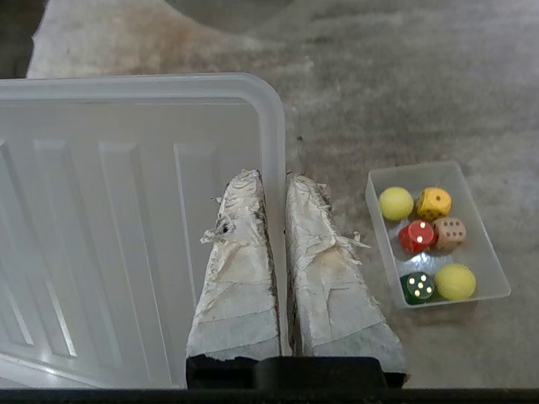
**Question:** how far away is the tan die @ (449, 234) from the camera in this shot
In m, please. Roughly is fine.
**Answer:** Maybe 0.68 m.

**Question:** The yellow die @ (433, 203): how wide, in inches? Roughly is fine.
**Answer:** Roughly 2 in.

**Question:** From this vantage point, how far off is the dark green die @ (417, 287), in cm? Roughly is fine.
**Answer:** 64 cm, roughly.

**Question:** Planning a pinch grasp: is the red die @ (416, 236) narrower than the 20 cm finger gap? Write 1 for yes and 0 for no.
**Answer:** 1

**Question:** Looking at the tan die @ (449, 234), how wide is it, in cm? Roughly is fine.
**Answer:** My estimate is 5 cm.

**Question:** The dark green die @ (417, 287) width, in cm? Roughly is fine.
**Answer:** It's about 6 cm across.

